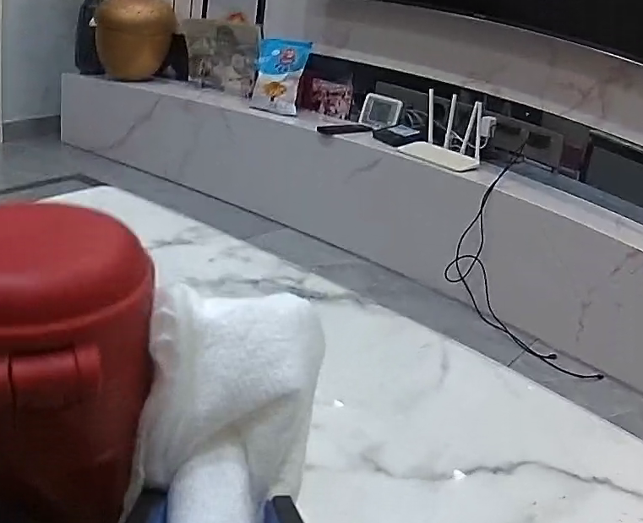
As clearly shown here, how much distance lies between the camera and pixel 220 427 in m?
0.13

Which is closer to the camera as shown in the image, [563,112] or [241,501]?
[241,501]

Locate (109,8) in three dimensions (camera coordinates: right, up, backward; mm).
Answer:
(-703, 915, -2022)

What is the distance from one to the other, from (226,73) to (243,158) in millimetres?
408

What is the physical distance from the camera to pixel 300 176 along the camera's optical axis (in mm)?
1688

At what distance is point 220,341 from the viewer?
5.26 inches

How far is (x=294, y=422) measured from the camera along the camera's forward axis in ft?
0.45

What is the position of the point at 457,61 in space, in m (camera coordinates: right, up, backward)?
(0.371, 0.536, -1.605)

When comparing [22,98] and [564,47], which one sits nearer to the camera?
[564,47]

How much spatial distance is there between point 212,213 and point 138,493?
66.88 inches

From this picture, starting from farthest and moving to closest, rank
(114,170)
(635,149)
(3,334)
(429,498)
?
(114,170) > (635,149) > (429,498) > (3,334)

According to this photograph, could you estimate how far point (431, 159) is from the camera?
4.857 feet

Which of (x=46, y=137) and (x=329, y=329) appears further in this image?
(x=46, y=137)

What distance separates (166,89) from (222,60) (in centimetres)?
21.2

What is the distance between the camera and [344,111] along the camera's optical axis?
1.84 meters

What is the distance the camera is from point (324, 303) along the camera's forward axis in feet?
1.64

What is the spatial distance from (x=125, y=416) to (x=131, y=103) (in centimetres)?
210.4

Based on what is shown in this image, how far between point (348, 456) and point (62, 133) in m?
2.35

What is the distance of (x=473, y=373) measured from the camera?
44.0 cm

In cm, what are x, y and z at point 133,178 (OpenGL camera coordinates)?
(-61.0, 28.5, -202.5)

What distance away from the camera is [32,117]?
237.6 centimetres

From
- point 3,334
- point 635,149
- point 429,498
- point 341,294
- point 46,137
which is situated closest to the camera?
point 3,334

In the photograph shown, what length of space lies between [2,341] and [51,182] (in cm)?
199.4
